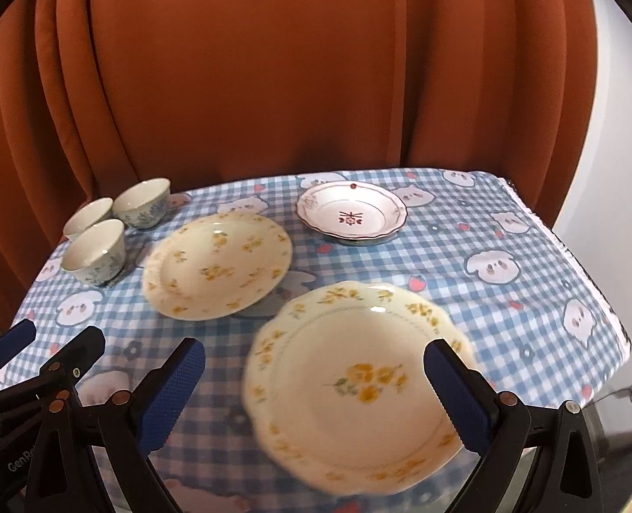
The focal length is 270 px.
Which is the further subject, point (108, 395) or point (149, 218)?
point (149, 218)

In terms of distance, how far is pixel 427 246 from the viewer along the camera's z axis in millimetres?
385

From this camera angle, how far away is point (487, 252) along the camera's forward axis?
374 mm

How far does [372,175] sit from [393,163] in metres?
0.07

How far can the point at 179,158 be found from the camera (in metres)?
0.49

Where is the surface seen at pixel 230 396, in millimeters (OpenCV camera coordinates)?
(-83, 134, 222)

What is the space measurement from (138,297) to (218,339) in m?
0.15

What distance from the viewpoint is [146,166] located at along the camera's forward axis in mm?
479

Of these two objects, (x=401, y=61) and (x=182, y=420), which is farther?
(x=401, y=61)

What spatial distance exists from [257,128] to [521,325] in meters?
0.56

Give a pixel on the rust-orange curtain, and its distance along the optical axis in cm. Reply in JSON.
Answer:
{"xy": [316, 77], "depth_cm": 41.8}

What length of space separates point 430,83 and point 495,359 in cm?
53.3

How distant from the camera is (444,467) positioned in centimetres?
15.9

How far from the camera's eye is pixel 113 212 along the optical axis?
0.40 m

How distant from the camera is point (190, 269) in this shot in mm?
342

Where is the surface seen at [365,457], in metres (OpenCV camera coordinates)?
(0.042, 0.165, 0.171)

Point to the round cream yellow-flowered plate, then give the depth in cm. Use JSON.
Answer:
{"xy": [218, 265], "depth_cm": 34.9}

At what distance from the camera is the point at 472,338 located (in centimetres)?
26.2

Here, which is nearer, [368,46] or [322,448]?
[322,448]
